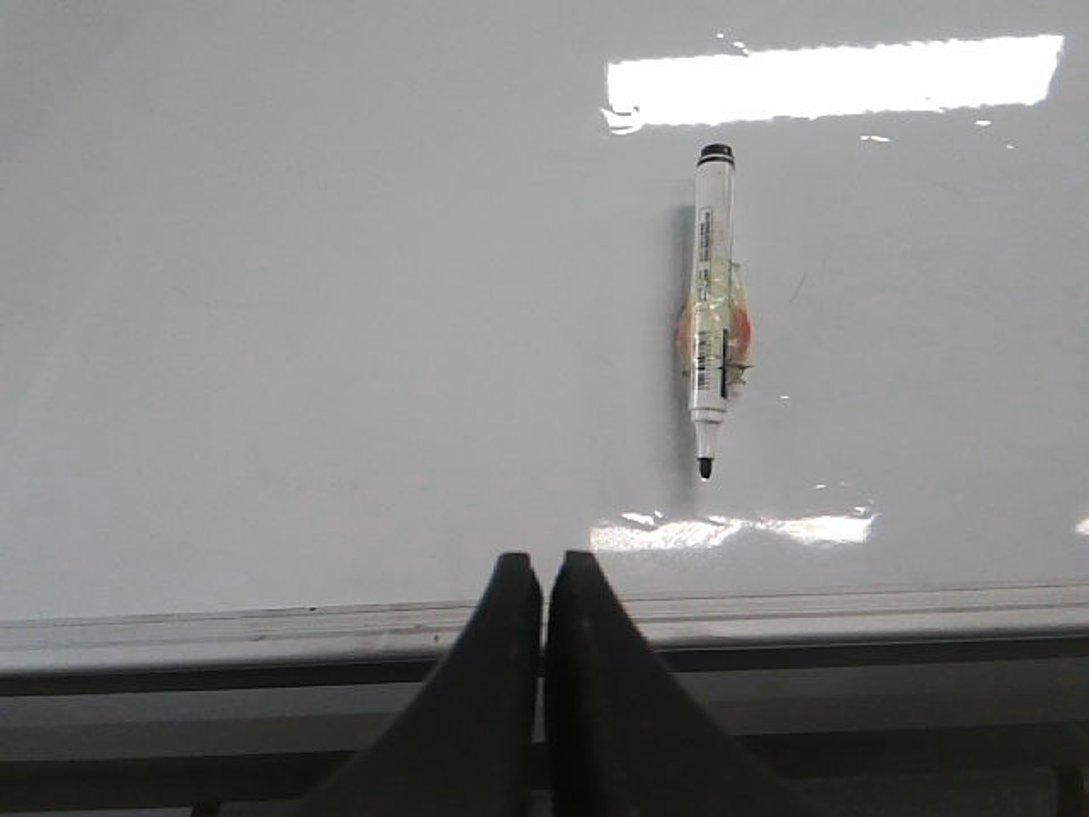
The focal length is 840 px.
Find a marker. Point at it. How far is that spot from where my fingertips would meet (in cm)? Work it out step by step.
Where the fingertips would meet: pixel (542, 613), depth ≈ 11.6 cm
Marker: pixel (712, 242), depth ≈ 33.8 cm
Forward = object depth - fingertip depth = 33.8 - 11.6 = 22.2 cm
Right of the fingertips ≈ 6.7 cm
Down from the fingertips ≈ -8.6 cm
Distance = sqrt(forward^2 + right^2 + down^2) = sqrt(22.2^2 + 6.7^2 + (-8.6)^2) = 24.7 cm
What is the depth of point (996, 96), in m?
0.384
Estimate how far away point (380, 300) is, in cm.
35.9
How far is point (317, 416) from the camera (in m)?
0.346
